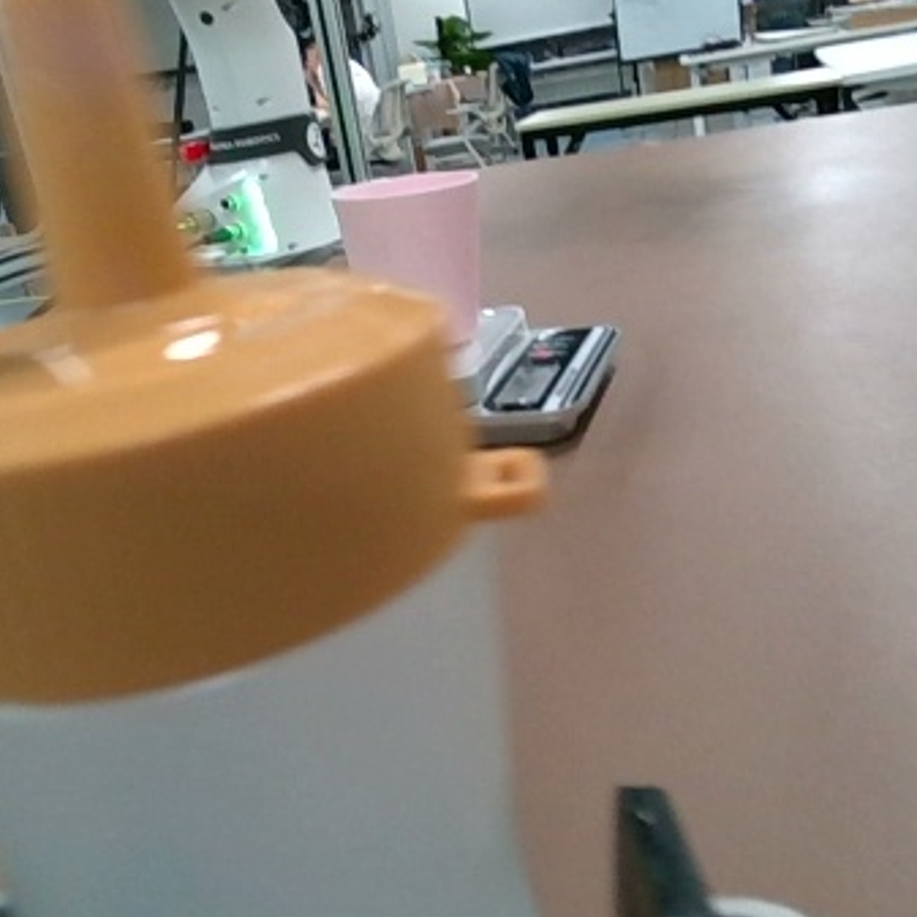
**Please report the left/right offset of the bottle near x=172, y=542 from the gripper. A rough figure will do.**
The off-center distance of the bottle from the gripper centerline is 0.01 meters to the left.

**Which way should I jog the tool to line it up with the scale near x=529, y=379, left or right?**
Relative to my fingers, the scale is on my right.

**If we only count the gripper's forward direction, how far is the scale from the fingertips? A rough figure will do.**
Projected onto the approach axis, the distance from the fingertips to the scale comes to 0.37 meters.

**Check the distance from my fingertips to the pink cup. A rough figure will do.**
The straight-line distance between the gripper tips and the pink cup is 0.38 meters.

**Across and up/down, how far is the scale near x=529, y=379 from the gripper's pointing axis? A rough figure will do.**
The alignment correction needed for the scale near x=529, y=379 in the gripper's frame is 0.05 meters to the right and 0.05 meters up.

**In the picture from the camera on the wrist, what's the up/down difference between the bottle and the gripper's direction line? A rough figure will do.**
Seen from the wrist camera, the bottle sits off the gripper axis vertically, at 0.06 meters up.

